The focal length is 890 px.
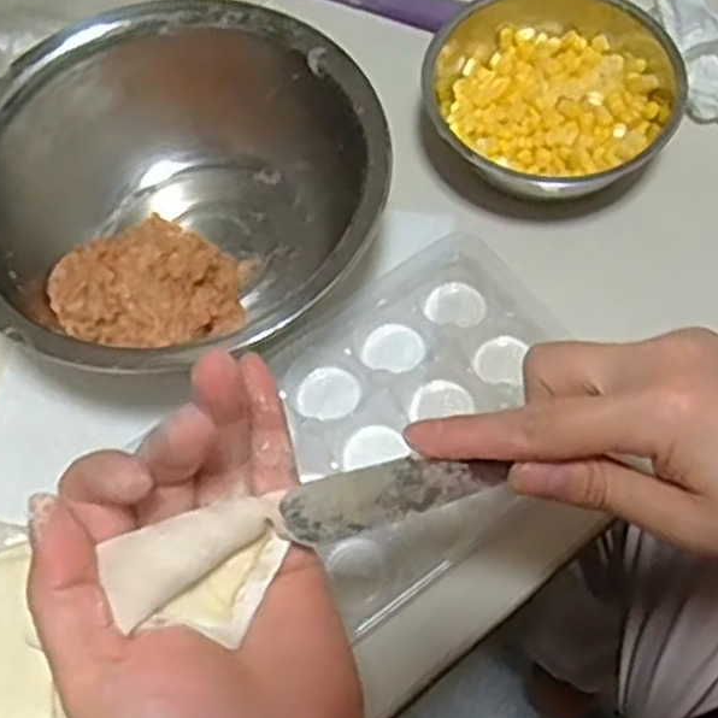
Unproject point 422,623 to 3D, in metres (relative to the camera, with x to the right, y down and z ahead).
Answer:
(0.030, 0.124, 0.414)

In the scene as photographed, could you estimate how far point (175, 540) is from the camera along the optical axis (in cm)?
25.3

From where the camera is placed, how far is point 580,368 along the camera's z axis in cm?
28.9

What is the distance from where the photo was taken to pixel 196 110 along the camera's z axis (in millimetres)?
513

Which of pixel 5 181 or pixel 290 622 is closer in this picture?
pixel 290 622

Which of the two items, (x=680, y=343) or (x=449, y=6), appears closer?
(x=680, y=343)

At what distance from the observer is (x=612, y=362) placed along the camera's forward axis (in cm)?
28.4

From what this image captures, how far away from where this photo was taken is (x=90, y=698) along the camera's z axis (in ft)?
0.772

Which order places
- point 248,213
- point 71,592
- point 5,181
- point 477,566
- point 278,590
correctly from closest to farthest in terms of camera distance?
point 71,592
point 278,590
point 477,566
point 5,181
point 248,213

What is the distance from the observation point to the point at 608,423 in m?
0.265

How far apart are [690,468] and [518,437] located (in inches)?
2.07

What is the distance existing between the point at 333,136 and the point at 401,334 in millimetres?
115

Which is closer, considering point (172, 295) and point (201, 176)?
point (172, 295)

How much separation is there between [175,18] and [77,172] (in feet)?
0.326

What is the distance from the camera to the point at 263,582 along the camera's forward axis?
27.0cm

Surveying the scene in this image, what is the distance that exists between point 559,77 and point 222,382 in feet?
1.201

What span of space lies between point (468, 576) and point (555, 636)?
0.474 metres

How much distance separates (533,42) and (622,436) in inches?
13.78

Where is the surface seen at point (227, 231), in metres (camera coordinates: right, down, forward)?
(-0.075, -0.073, 0.523)

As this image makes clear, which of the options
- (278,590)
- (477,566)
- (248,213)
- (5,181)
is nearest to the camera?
(278,590)

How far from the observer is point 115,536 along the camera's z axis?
26.1cm

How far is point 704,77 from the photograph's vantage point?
1.678 ft

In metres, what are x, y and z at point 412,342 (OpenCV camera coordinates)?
(0.029, -0.009, 0.479)
